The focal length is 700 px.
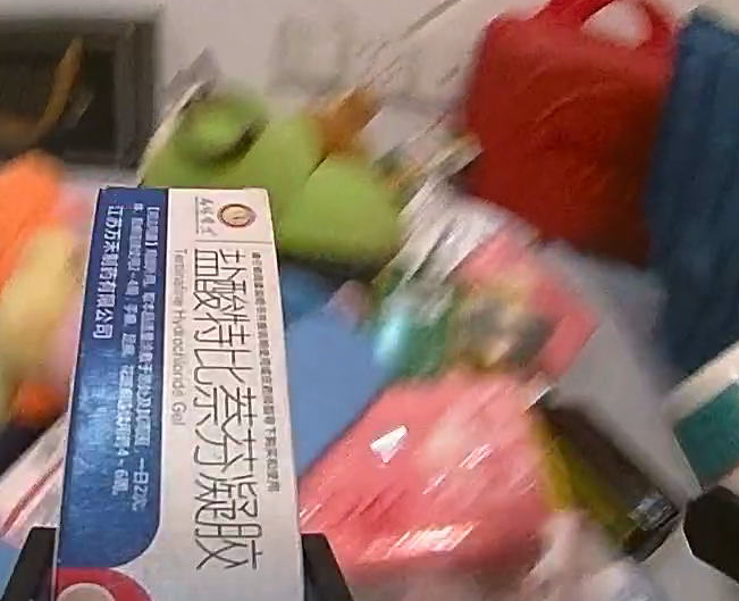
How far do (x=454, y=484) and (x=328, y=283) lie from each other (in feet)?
0.687

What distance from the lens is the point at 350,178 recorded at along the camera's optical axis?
58.9cm

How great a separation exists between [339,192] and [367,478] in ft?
1.007

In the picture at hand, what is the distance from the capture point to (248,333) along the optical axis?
0.136m

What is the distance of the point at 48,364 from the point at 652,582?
41.0 centimetres

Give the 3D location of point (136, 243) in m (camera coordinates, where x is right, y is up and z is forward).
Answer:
(-0.050, 0.013, 0.145)

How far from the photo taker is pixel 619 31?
0.766 metres

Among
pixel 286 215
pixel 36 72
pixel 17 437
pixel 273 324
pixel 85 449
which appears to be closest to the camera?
pixel 85 449

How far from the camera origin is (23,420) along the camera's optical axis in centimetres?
40.4

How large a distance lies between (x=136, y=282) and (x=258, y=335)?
1.11 inches

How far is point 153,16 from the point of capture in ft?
2.592

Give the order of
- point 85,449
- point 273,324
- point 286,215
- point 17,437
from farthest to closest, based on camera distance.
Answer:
point 286,215, point 17,437, point 273,324, point 85,449

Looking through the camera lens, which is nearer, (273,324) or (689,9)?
(273,324)

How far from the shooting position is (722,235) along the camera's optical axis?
1.578 feet

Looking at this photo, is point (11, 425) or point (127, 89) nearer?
point (11, 425)

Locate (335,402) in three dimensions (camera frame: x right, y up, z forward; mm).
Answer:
(-16, -50, 343)

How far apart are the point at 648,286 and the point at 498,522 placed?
1.813 ft

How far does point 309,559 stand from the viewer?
110 millimetres

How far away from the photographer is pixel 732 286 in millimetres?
480

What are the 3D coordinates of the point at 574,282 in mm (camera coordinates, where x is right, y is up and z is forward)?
(228, 23, 747)

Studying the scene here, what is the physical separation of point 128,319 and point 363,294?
0.359m

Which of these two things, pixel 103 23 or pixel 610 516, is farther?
pixel 103 23

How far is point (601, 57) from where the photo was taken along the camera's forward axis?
67.3 cm
